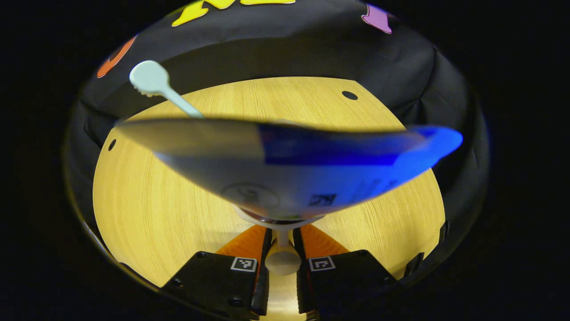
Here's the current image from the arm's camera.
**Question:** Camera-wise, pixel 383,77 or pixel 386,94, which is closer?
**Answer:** pixel 383,77

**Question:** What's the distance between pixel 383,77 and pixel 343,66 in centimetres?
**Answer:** about 14cm

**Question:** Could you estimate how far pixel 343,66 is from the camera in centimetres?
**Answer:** about 30cm

